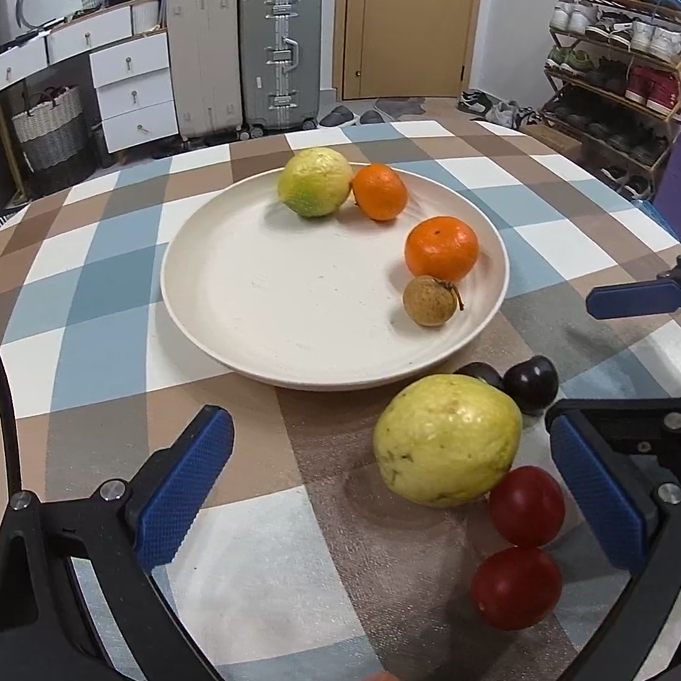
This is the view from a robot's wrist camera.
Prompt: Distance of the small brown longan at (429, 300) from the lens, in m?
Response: 0.209 meters.

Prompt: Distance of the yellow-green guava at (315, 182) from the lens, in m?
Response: 0.265 meters.

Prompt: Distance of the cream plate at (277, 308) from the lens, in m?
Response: 0.227 meters.

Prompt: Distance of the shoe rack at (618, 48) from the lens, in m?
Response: 1.135 meters.

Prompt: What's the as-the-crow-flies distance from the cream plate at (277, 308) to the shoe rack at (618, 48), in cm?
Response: 174.9 centimeters.

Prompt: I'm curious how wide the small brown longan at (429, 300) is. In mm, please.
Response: 30 millimeters.

